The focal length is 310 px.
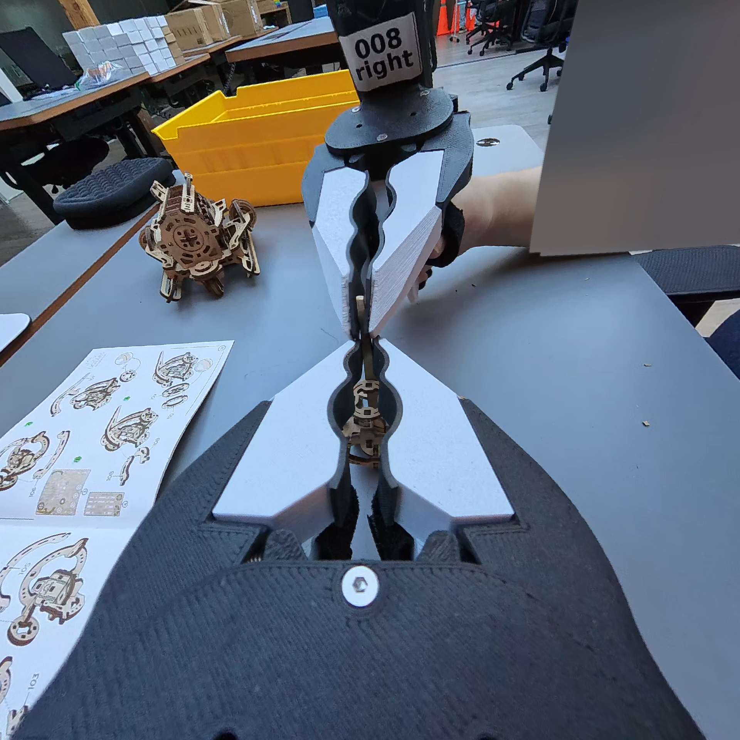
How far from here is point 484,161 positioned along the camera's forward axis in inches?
17.40

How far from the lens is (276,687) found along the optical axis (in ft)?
0.133

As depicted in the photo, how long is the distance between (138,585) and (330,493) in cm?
3.7

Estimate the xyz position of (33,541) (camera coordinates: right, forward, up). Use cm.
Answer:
(-19.0, 17.6, -9.7)

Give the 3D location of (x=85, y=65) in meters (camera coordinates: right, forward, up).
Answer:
(-1.967, 2.145, 2.102)

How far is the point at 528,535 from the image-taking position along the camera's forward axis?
2.39 inches

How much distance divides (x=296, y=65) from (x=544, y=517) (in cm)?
182.9

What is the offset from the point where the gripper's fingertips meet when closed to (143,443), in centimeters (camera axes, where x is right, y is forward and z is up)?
(-14.8, 5.1, -6.3)

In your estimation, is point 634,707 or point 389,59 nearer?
point 634,707

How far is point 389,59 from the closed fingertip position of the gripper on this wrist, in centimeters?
15.4

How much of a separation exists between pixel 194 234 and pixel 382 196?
0.639 ft

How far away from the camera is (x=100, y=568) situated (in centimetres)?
16.0

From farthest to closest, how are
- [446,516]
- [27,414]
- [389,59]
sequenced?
[27,414] → [389,59] → [446,516]

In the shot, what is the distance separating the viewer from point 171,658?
4.3 centimetres

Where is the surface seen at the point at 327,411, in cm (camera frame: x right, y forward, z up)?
(-1.2, 9.1, -1.2)

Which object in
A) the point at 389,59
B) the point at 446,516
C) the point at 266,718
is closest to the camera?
the point at 266,718

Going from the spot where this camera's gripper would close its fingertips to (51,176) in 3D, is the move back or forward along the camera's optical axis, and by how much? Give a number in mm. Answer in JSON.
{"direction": "forward", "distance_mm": 1776}

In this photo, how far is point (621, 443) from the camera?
0.574 feet

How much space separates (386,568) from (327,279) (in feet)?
0.387

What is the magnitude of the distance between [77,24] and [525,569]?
518.4cm

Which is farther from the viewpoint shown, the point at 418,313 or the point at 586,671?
the point at 418,313

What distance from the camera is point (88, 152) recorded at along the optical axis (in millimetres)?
2047

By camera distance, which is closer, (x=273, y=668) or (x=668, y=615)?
(x=273, y=668)

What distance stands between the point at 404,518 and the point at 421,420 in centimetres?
2.7

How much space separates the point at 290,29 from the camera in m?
1.570

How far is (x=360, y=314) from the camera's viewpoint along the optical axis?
5.09 inches

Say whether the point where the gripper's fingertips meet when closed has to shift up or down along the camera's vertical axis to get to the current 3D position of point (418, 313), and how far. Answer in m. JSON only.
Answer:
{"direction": "up", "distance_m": 0.033}
